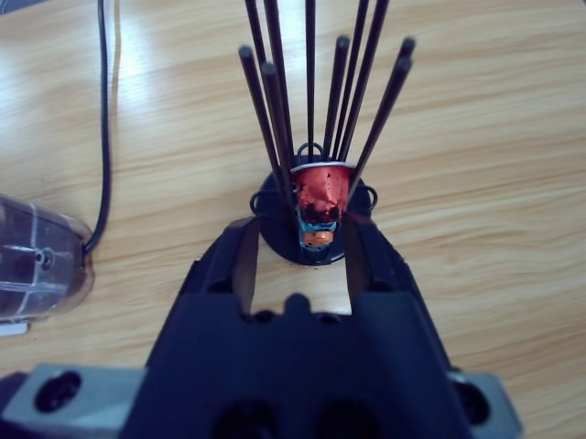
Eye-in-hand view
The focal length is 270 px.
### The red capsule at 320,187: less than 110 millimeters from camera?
No.

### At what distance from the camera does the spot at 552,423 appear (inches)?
8.8 inches.

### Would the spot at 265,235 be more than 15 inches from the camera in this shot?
No.

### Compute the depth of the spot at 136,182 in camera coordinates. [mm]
278 millimeters.

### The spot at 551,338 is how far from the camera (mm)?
238 millimeters.

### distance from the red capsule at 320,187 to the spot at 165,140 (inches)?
9.0 inches.

